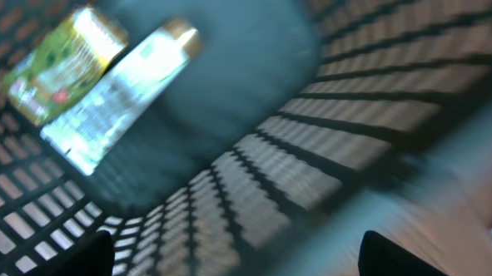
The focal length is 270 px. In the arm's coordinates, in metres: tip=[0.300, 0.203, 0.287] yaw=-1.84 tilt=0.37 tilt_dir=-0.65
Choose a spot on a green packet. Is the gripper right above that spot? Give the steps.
Green packet: at (60, 71)
Where the gripper would land: (202, 154)
Offset right in the image ≈ -0.154 m
Offset up in the image ≈ 0.095 m
Image right, in the arm's axes = (cos(yaw), sin(yaw)) = (cos(-1.84), sin(-1.84)) = (-0.266, -0.964)
Image up, in the arm's axes = (-sin(yaw), cos(yaw)) = (0.964, -0.266)
Move = offset right × image right + offset up × image up = -0.154 × (-0.266, -0.964) + 0.095 × (0.964, -0.266) = (0.133, 0.123) m
Target = tip + move = (0.300, 0.203) + (0.133, 0.123) = (0.433, 0.326) m
Distance to move = √(0.133² + 0.123²) = 0.181 m
Lined up (within 0.02 m)? 0.181 ≥ 0.02, so no
